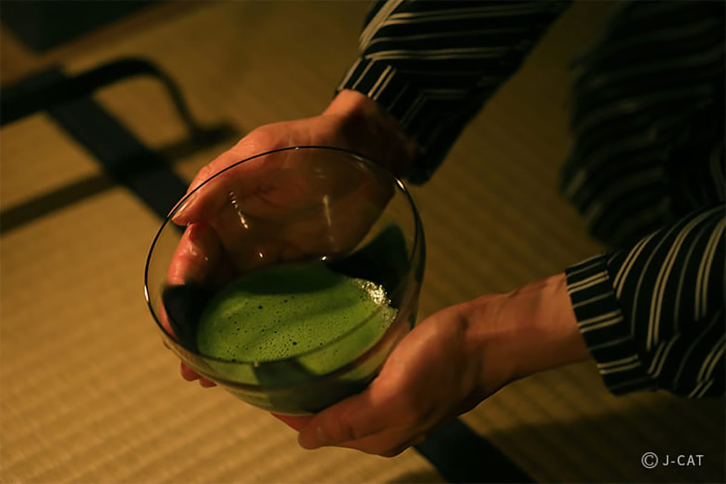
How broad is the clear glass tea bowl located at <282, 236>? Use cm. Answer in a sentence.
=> Side to side, the width of the clear glass tea bowl located at <282, 236> is about 13.5 cm.
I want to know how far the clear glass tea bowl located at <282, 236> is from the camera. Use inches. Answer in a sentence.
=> The camera is separated from the clear glass tea bowl located at <282, 236> by 23.1 in.
